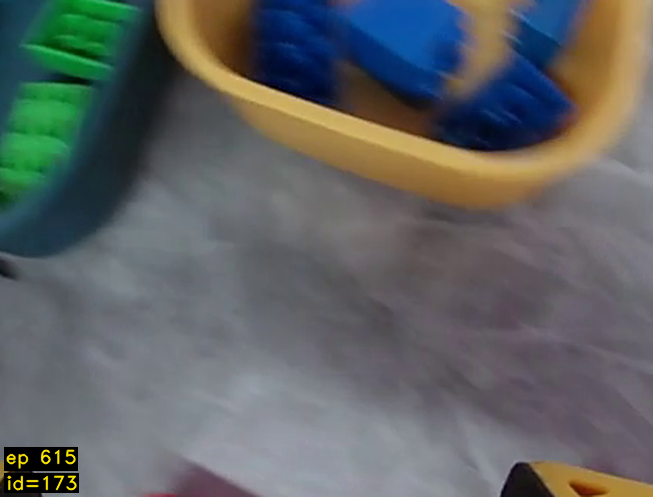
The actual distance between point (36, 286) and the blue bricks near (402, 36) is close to 0.18 meters.
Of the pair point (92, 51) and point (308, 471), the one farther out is point (92, 51).
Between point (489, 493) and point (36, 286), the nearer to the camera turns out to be point (489, 493).
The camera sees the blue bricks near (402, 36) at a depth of 0.23 meters.
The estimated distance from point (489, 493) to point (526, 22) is 0.17 meters.
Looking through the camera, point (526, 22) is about 0.23 meters away.
